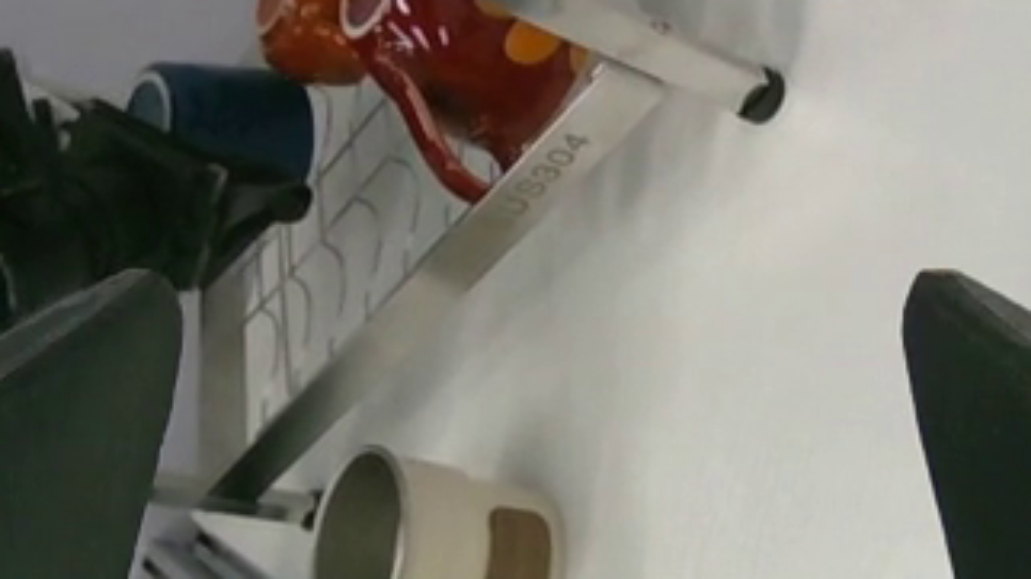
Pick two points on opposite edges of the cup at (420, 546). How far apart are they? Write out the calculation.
Physical span ≈ 10.6 cm
Edges: (315, 544), (561, 550)
Span in pixels = √((561 - 315)² + (550 - 544)²) = 246 px
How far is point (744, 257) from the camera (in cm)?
49.5
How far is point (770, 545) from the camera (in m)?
0.441
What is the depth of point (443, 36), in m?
0.517
